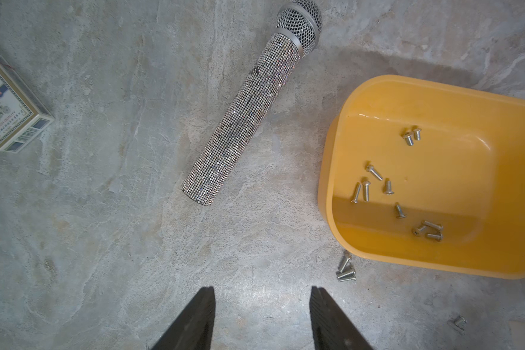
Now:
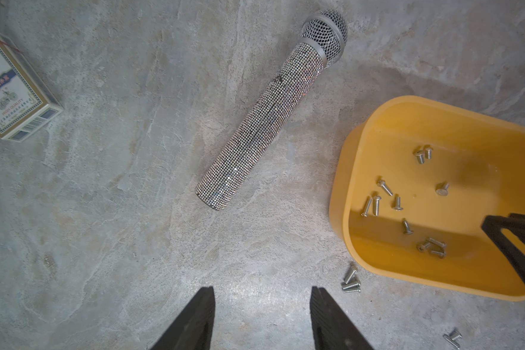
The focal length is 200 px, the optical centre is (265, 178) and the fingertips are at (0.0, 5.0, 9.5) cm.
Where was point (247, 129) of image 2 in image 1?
[227, 122]
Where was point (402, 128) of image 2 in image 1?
[385, 109]
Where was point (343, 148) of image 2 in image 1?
[327, 135]
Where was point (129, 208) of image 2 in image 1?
[121, 210]
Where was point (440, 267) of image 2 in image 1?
[438, 250]
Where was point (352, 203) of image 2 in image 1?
[336, 189]
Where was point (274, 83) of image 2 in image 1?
[251, 75]
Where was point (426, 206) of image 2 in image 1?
[419, 189]
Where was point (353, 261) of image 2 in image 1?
[345, 249]
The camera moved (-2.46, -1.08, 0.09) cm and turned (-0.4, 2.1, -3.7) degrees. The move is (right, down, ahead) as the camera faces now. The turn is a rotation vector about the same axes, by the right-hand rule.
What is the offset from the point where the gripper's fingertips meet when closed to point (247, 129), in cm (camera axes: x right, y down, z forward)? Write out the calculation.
Same point in image 1: (227, 122)
Lens distortion: small
Without the rotation = (227, 122) rotated by (0.4, -2.1, 3.7) degrees = (223, 117)
Disparity in x = 223 − 247 = -24 px
Pixels from centre = 223 − 265 = -42 px
Depth = (focal length × move right − pixels from centre × move ahead) ÷ disparity = (200 × (-2.46) − (-42) × 0.09) ÷ (-24) = (-492 − (-3.78)) ÷ (-24) = -488.22 ÷ (-24) = 20.3 cm
Right of the camera ≈ -1.8 cm
Down from the camera ≈ -4.7 cm
Offset = (right, down, depth) − fingertips = (-1.8, -4.7, 20.3) − (0.0, 5.0, 9.5) = (-1.8, -9.7, 10.8) cm
Would the fingertips close on that exact spot? no
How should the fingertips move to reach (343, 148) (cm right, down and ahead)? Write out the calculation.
Same point in image 1: (327, 135)
Lens distortion: small
Without the rotation = (327, 135) rotated by (0.4, -2.1, 3.7) degrees = (322, 138)
Disparity in x = 322 − 343 = -21 px
Pixels from centre = 322 − 265 = 57 px
Depth = (focal length × move right − pixels from centre × move ahead) ÷ disparity = (200 × (-2.46) − 57 × 0.09) ÷ (-21) = (-492 − 5.13) ÷ (-21) = -497.13 ÷ (-21) = 23.7 cm
Right of the camera ≈ 9.3 cm
Down from the camera ≈ -3.4 cm
Offset = (right, down, depth) − fingertips = (9.3, -3.4, 23.7) − (0.0, 5.0, 9.5) = (9.3, -8.4, 14.2) cm
Would the fingertips close on that exact spot? no
